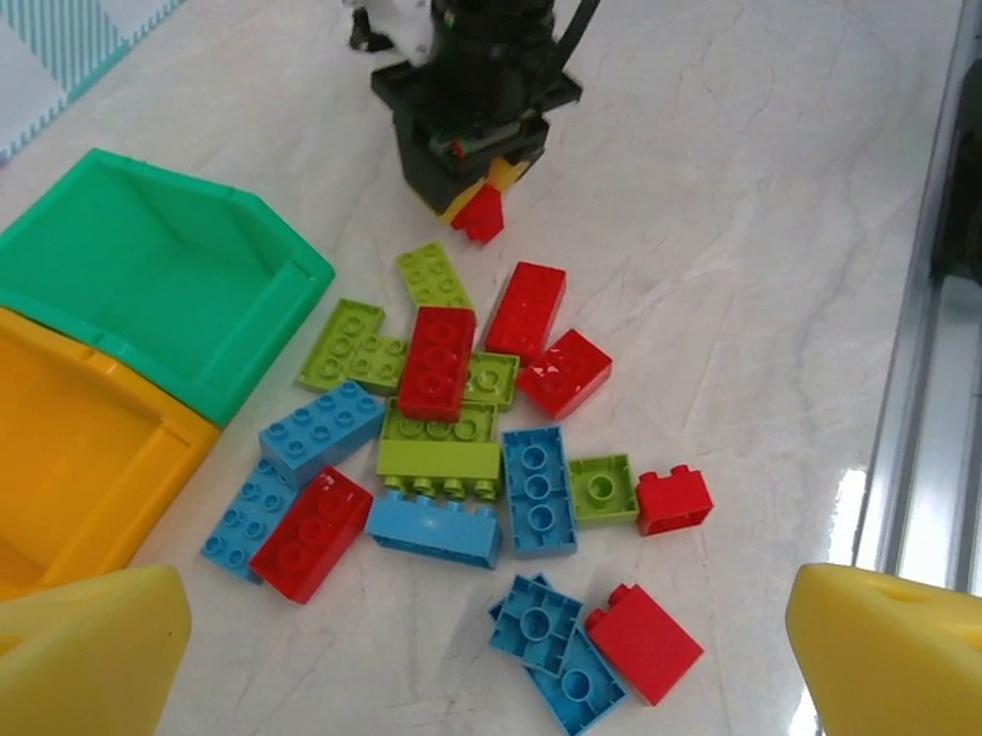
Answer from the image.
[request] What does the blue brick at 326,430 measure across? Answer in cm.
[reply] 3.5 centimeters
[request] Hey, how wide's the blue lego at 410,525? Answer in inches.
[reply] 1.0 inches
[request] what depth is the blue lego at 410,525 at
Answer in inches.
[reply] 11.6 inches
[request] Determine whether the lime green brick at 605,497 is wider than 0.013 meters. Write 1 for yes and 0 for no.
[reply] 1
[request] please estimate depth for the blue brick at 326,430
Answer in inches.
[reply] 12.8 inches
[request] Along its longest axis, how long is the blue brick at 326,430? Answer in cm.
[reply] 6.4 centimeters
